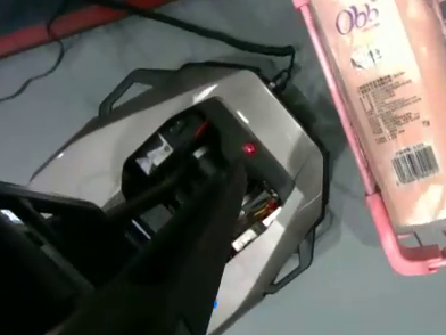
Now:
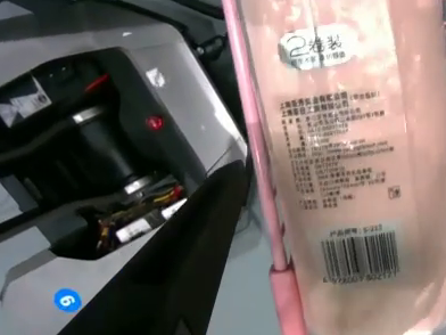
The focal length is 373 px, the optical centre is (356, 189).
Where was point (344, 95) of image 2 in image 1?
[388, 76]
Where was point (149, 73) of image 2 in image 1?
[238, 111]
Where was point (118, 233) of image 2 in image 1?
[234, 243]
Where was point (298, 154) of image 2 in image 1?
[371, 113]
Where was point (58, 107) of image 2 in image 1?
[179, 151]
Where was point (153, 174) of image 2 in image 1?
[251, 193]
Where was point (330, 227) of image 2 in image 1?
[395, 150]
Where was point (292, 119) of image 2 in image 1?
[364, 95]
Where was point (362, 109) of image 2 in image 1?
[399, 81]
